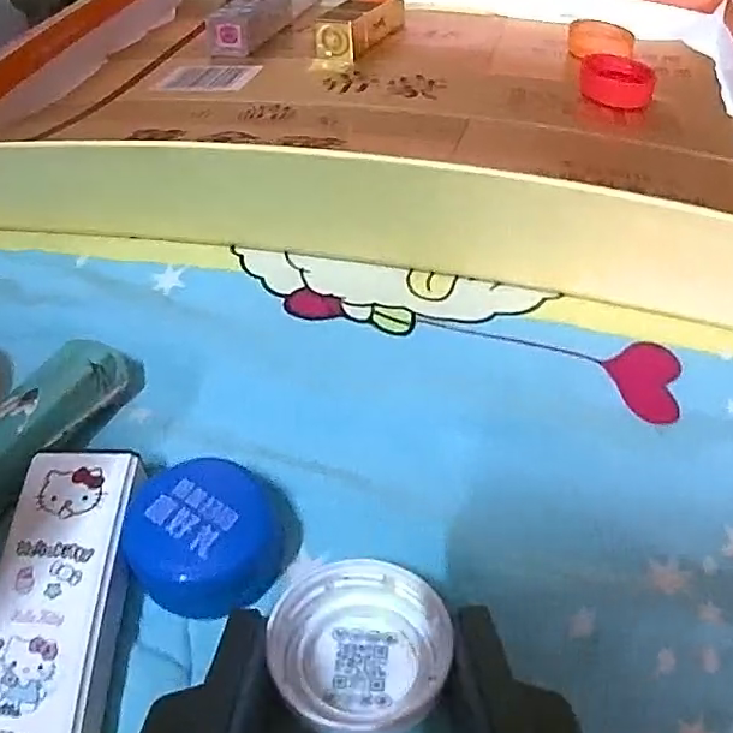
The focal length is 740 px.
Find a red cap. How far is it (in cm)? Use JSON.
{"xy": [613, 81], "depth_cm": 24.3}
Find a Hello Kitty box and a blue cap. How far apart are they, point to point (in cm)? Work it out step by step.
Hello Kitty box: at (46, 650), depth ≈ 11.8 cm
Blue cap: at (200, 531), depth ≈ 13.0 cm
Difference across the image ≈ 3.4 cm
Depth difference = 13.0 − 11.8 = 1.2 cm
Total distance = √(difference across the image² + depth difference²) = √(3.4² + 1.2²) = 3.6 cm
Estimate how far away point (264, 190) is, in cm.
18.4
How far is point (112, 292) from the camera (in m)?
0.194
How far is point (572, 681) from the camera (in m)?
0.122
